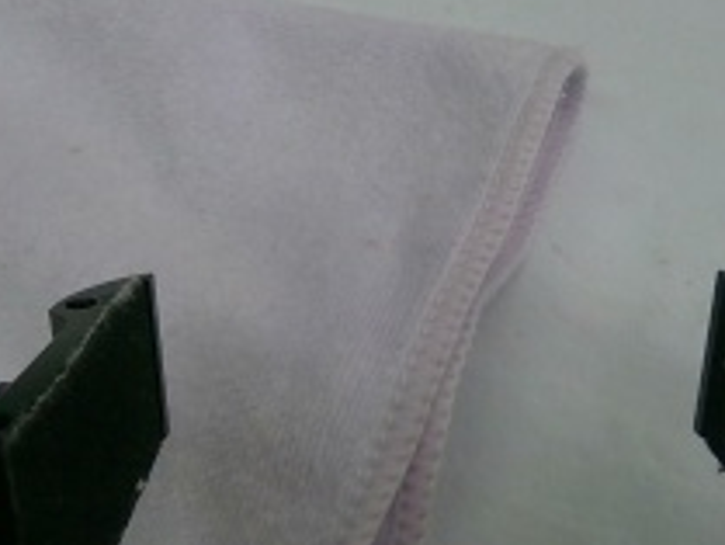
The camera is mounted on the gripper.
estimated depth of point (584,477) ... 12 cm.
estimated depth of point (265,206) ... 16 cm.
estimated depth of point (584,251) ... 14 cm.
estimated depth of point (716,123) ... 15 cm.
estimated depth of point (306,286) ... 14 cm.
